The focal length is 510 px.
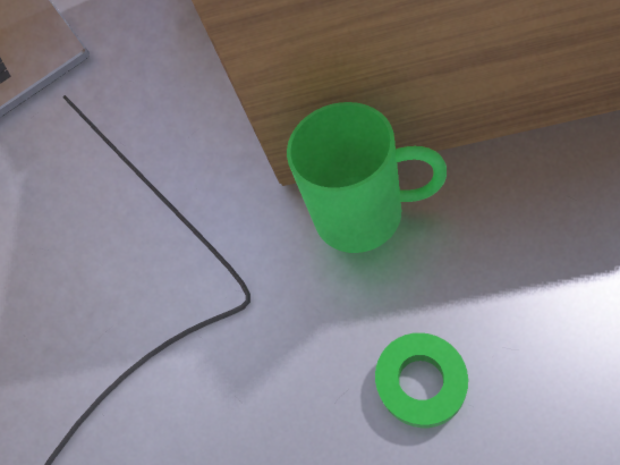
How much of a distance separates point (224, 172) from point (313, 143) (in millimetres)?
133

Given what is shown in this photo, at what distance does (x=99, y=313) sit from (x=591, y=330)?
409mm

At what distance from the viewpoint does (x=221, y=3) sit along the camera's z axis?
31.3cm

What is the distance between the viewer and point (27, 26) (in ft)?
2.23

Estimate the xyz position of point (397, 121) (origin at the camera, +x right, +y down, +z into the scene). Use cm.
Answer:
(7.2, -9.1, 42.8)

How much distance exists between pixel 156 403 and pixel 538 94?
40.1 centimetres

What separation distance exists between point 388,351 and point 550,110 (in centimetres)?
24.8

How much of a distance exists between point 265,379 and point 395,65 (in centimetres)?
25.9

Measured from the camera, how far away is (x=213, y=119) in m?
0.55

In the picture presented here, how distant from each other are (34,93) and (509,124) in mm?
549

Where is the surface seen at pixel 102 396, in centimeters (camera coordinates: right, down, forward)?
(-17.5, 13.8, 42.3)

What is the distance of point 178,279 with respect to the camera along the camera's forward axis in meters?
0.47

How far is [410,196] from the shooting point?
1.389 feet

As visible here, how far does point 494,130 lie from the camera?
455 millimetres

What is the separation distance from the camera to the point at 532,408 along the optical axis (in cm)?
35.8

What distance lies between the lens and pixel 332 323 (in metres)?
0.42

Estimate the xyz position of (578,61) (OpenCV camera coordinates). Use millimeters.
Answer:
(203, -129, 394)

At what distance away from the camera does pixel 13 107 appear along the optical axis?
0.62 metres
